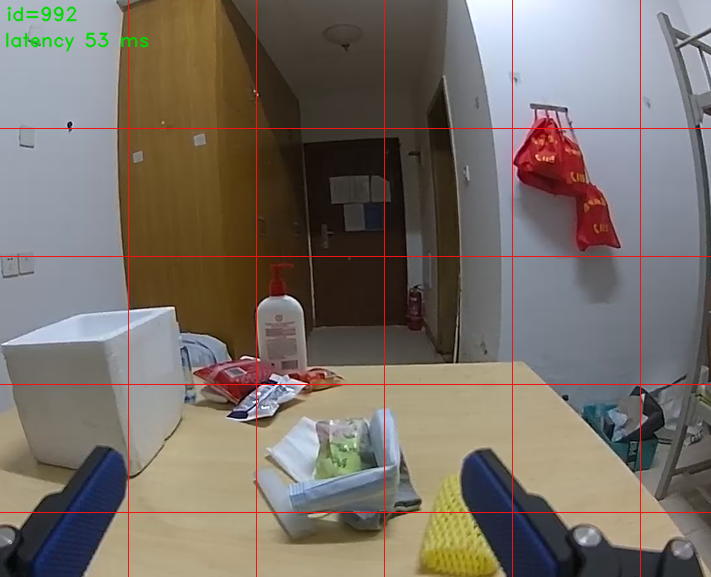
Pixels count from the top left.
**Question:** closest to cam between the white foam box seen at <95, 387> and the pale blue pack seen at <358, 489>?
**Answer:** The pale blue pack.

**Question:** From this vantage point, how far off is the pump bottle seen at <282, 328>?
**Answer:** Approximately 662 mm.

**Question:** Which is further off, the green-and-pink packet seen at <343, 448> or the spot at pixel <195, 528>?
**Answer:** The green-and-pink packet seen at <343, 448>.

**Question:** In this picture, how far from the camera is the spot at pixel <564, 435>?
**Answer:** Approximately 437 mm.

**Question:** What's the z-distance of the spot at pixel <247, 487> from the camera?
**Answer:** Approximately 359 mm.

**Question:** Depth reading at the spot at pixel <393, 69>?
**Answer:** Approximately 3376 mm.

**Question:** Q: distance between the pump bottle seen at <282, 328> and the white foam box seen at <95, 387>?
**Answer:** Approximately 355 mm.

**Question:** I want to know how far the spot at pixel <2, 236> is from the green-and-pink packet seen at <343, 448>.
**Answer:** Approximately 1477 mm.

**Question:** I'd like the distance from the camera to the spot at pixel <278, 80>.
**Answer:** Approximately 3129 mm.

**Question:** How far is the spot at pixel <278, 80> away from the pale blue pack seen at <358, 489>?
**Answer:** Approximately 3522 mm.

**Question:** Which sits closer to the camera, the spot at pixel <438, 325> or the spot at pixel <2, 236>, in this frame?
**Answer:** The spot at pixel <2, 236>.

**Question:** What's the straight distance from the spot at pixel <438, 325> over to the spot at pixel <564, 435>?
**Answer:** Approximately 2977 mm.

